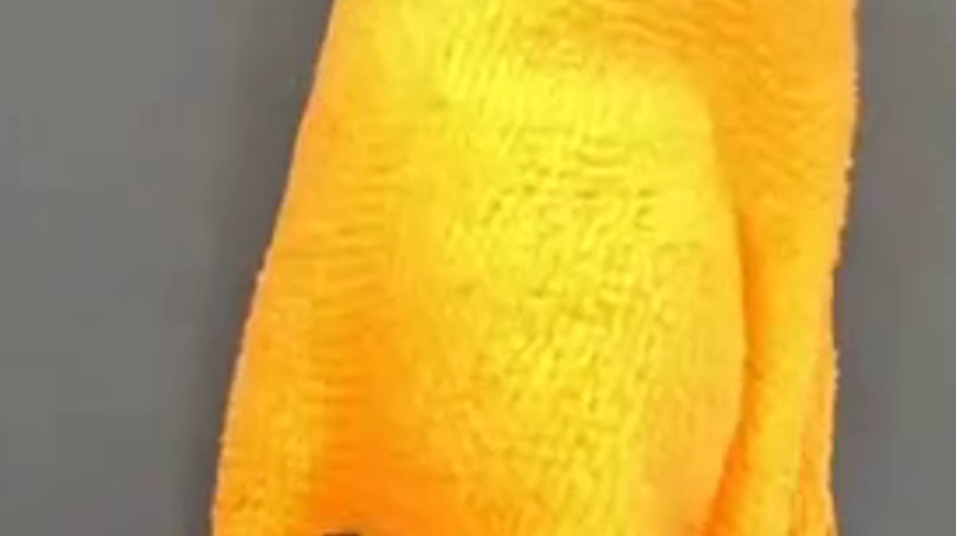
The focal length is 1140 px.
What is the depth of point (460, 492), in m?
0.09
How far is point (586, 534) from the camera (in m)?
0.09
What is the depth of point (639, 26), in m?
0.11
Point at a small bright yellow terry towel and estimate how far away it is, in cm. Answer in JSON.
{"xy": [537, 383], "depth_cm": 9.5}
